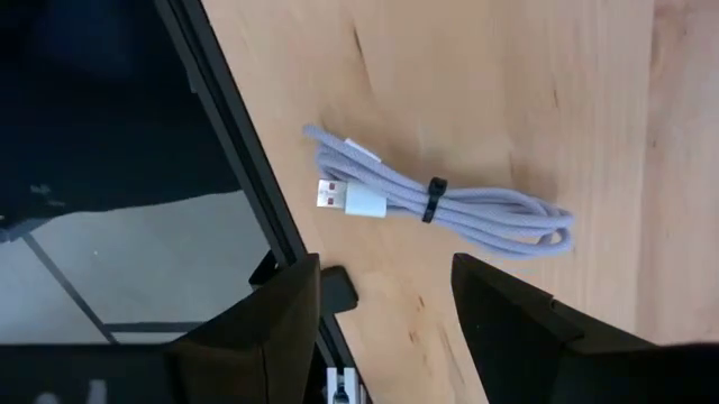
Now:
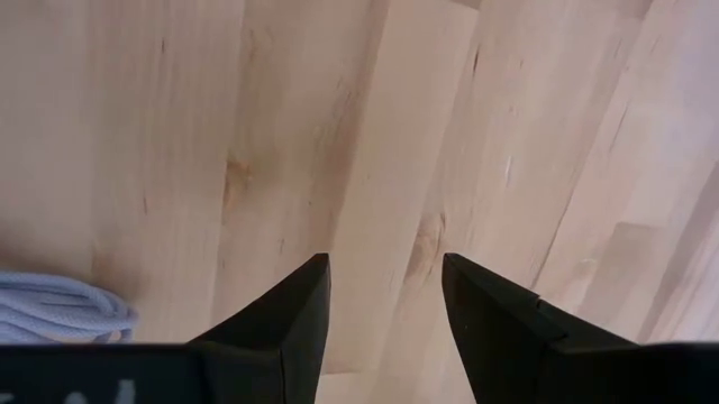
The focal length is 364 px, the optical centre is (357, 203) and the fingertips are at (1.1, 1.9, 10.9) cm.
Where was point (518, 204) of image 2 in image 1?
out of view
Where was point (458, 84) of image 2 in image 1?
out of view
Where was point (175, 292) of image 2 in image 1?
[596, 188]
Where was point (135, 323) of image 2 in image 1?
[570, 222]
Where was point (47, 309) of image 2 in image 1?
[499, 215]
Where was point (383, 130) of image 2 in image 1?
out of view
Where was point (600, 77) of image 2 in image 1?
out of view
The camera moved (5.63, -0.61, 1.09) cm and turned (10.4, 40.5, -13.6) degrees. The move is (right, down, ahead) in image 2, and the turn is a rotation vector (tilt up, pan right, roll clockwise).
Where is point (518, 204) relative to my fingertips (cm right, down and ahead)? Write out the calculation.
Match in image 1: out of view, so can't triangulate
Depth ≈ 20.3 cm
Right of the camera = (x − centre x) × depth / focal length = (518 − 357) × 20.3 / 364 = 9.0 cm
Down from the camera = (y − centre y) × depth / focal length = (204 − 203) × 20.3 / 364 = 0.1 cm
From the fingertips = (right, down, depth) − fingertips = (9.0, 0.1, 20.3) − (1.1, 1.9, 10.9) = (7.9, -1.8, 9.4) cm
Between the fingers? no
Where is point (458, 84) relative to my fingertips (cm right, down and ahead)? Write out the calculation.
Match in image 1: out of view, so can't triangulate
Depth ≈ 16.5 cm
Right of the camera = (x − centre x) × depth / focal length = (458 − 357) × 16.5 / 364 = 4.6 cm
Down from the camera = (y − centre y) × depth / focal length = (84 − 203) × 16.5 / 364 = -5.4 cm
From the fingertips = (right, down, depth) − fingertips = (4.6, -5.4, 16.5) − (1.1, 1.9, 10.9) = (3.5, -7.3, 5.6) cm
Between the fingers? no
